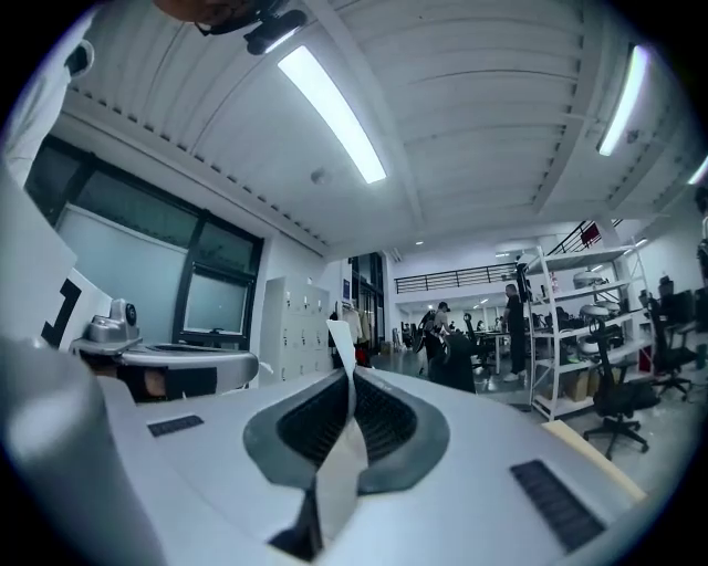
Operator: Based on this photo, what's the distance between the surface at x=331, y=303 and the surface at x=457, y=258 in metres?
Robot: 3.87 meters
Operator: Where along the depth axis is the surface at x=457, y=258, counting from the camera in metres?
Robot: 4.46 meters
Operator: Which has the larger distance to the camera, the surface at x=295, y=353 or the surface at x=496, y=291?
Robot: the surface at x=496, y=291
